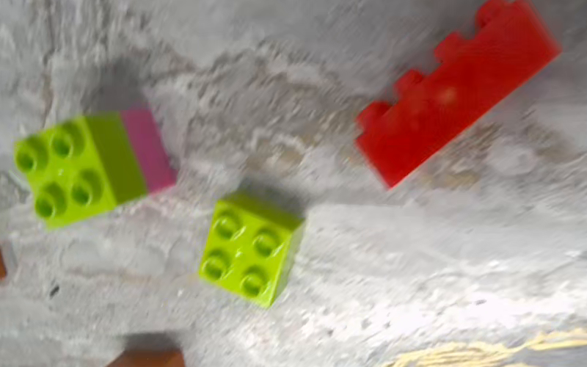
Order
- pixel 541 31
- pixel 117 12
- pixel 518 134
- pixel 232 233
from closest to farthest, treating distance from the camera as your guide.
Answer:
pixel 541 31
pixel 518 134
pixel 232 233
pixel 117 12

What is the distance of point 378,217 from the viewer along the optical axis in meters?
0.193

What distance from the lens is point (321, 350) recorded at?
0.211m

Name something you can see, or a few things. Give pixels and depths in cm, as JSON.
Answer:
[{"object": "loose lime green cube brick", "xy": [249, 248], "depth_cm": 19.2}, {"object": "long red brick", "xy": [457, 90], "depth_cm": 14.6}]

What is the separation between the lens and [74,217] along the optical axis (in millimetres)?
191

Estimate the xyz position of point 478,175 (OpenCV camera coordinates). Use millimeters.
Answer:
(70, -3, 178)

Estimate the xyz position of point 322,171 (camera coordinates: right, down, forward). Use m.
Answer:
(0.013, -0.004, 0.198)

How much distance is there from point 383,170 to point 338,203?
0.043 meters

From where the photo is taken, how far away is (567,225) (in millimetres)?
169

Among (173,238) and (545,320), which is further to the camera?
(173,238)

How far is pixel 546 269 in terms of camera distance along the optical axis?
6.87 inches

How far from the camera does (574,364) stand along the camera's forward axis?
6.93 inches

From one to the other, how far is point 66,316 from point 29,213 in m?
0.048

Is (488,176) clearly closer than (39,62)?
Yes

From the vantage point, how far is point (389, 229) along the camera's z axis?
0.192 m

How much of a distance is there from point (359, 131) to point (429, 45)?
0.039 meters

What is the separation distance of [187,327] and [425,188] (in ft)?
0.406

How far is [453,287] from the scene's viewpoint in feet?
0.615
